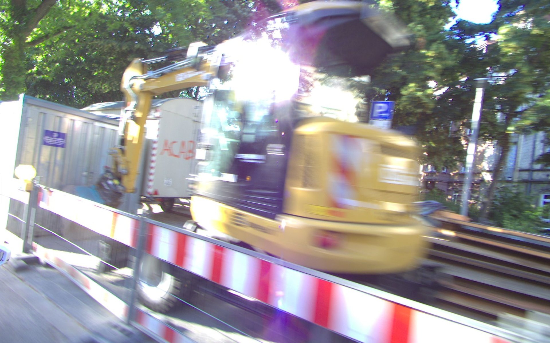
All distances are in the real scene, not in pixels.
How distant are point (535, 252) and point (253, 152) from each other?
352 cm

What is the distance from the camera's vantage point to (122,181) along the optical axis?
15.6 feet

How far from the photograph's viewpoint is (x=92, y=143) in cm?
529

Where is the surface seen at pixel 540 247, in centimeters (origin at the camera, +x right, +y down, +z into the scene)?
(361, 90, 386)

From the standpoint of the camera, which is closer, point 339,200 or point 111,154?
point 339,200

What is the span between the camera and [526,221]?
8573 mm

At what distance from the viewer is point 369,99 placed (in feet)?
7.58

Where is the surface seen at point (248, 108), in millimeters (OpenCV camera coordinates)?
(-226, -552, 2295)

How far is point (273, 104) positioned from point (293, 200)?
1637 mm

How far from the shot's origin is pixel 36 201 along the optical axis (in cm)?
382

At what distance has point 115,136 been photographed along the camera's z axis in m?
5.65

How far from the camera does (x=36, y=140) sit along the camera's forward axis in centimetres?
459

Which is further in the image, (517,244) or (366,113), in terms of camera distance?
(517,244)

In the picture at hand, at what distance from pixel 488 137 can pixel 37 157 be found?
15.0m

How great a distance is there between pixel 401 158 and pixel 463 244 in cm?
256

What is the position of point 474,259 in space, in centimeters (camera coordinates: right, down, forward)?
(262, 102, 374)

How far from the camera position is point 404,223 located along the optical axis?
226cm

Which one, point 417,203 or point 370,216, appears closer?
point 370,216

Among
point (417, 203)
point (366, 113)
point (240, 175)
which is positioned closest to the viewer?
point (366, 113)

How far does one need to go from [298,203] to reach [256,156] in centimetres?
55

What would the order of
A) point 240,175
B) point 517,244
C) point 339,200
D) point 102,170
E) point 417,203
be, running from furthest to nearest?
1. point 102,170
2. point 517,244
3. point 417,203
4. point 240,175
5. point 339,200

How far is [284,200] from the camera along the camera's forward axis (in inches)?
81.2

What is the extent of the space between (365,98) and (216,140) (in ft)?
5.06
